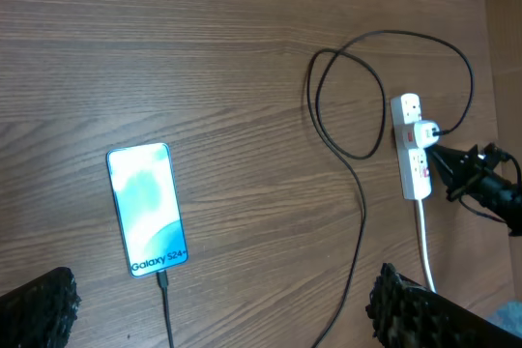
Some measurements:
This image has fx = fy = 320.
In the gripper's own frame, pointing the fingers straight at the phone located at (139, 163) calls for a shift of 11 centimeters to the left and 9 centimeters down.
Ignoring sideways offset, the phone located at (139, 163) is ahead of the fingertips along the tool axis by 28 centimeters.
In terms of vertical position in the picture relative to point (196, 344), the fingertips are further up.
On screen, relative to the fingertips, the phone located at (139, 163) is higher.
